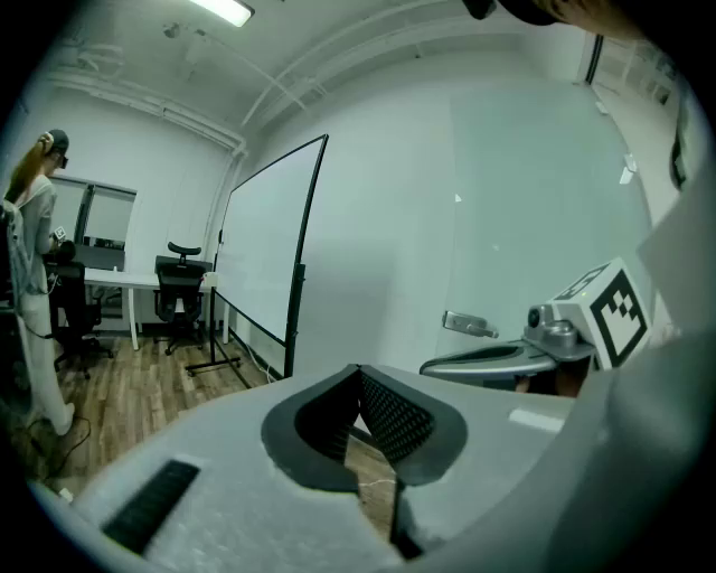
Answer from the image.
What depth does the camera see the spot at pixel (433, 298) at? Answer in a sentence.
I'd say 82.9 centimeters.

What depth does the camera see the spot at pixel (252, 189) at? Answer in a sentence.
I'd say 92.9 centimeters.

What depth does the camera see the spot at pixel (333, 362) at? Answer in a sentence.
I'd say 112.5 centimeters.

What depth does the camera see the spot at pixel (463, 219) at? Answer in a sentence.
I'd say 71.1 centimeters.

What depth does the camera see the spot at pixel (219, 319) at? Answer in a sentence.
I'd say 212.0 centimeters.

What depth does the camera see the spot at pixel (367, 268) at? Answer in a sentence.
I'd say 103.8 centimeters.

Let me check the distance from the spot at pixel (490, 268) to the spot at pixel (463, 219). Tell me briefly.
26.5 centimeters or so.

